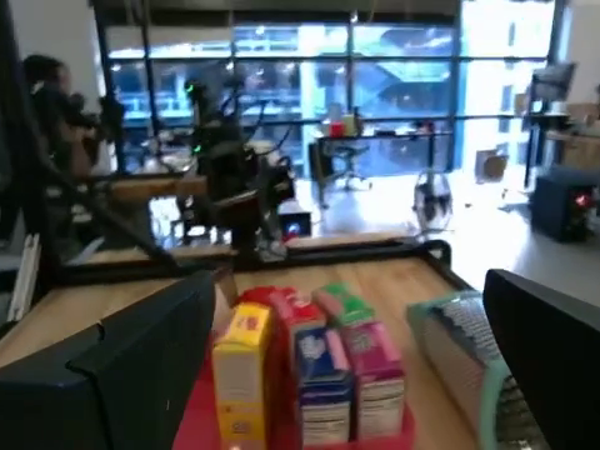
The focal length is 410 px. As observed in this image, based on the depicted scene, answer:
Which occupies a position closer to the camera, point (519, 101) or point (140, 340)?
point (140, 340)

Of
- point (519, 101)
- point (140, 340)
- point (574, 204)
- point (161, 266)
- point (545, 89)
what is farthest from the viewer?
point (519, 101)

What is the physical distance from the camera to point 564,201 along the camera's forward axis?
3030 mm

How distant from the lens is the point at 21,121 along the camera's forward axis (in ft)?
2.272

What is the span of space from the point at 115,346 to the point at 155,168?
193.2 cm

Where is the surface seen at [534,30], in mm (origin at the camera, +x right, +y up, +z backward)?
(2589, 2144, -4285)

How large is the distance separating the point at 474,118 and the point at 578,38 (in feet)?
3.941

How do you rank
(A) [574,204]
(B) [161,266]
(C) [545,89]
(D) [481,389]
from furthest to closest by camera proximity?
1. (C) [545,89]
2. (A) [574,204]
3. (B) [161,266]
4. (D) [481,389]

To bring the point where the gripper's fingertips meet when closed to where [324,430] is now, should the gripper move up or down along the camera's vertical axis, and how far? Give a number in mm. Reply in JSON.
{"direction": "down", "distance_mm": 142}

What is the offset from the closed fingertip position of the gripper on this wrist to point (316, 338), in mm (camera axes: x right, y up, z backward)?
(-1, -79, -241)

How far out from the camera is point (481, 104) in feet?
14.720

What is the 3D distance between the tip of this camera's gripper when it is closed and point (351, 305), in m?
0.309

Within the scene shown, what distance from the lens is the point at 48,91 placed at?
158.6cm

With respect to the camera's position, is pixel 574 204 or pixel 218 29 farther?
pixel 218 29

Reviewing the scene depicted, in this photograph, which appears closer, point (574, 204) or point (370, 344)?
point (370, 344)

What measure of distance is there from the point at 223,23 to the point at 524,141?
3.429 metres

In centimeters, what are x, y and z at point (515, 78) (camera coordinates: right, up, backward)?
(244.6, 166.3, -442.7)

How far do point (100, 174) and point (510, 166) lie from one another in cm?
436.6

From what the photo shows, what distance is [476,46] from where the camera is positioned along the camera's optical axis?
432.5 cm

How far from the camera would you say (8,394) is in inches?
1.81

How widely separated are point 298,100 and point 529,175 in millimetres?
2628

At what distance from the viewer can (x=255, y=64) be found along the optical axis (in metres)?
4.160

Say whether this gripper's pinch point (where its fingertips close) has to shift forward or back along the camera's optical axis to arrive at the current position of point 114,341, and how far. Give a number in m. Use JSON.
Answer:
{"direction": "back", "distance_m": 0.040}

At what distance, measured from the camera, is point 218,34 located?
4049mm

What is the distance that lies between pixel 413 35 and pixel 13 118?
4.353 meters

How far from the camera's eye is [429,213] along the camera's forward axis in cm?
332.1

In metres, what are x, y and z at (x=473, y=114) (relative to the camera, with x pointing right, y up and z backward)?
(1.982, 1.263, -4.510)
